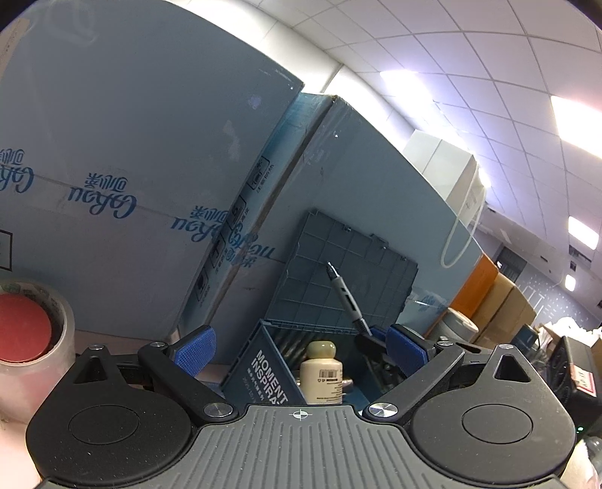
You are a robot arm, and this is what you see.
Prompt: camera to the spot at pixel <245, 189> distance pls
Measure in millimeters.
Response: 218 mm

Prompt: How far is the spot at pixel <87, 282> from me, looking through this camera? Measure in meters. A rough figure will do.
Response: 0.18 m

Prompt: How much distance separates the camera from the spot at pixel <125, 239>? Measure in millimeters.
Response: 184 mm

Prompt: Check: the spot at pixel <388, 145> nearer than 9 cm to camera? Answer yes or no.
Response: No

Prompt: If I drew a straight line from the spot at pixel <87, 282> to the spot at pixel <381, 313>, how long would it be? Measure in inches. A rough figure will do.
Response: 12 in

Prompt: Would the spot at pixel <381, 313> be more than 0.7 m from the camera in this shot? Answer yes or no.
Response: No

